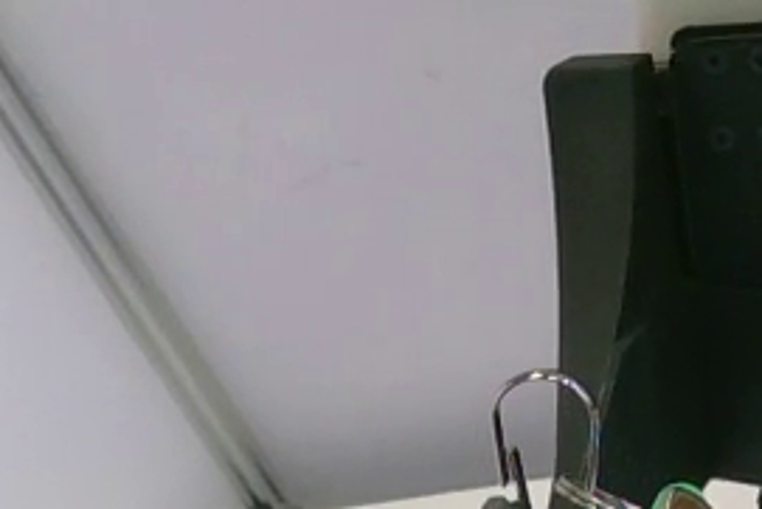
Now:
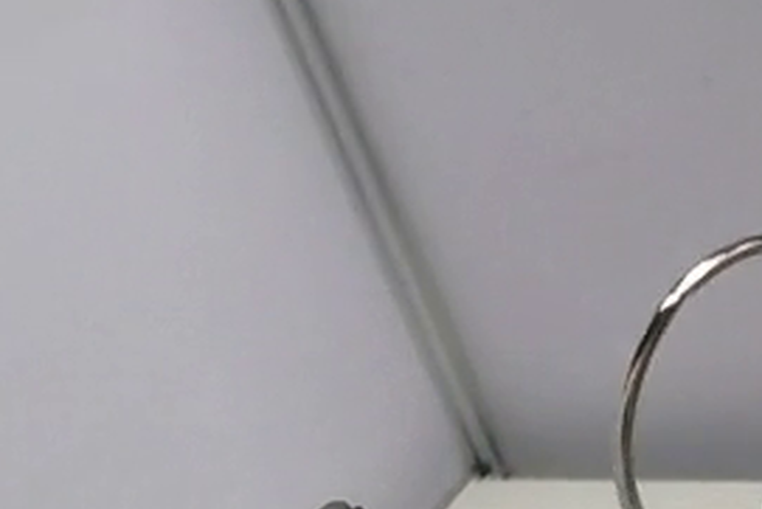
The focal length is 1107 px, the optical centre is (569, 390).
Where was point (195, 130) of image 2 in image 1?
out of view
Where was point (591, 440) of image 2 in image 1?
[365, 465]
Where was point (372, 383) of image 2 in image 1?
[124, 441]
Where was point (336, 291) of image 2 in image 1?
[66, 347]
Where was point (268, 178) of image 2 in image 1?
out of view
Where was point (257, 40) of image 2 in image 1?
out of view
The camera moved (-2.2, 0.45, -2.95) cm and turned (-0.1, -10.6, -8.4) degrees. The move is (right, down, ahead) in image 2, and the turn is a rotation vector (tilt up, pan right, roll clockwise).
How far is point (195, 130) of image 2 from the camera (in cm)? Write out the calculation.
Same point in image 1: out of view, so can't triangulate
Depth by eye: about 86.9 cm
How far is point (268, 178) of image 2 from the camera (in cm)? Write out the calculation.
Same point in image 1: out of view, so can't triangulate
Depth by eye: about 93.0 cm
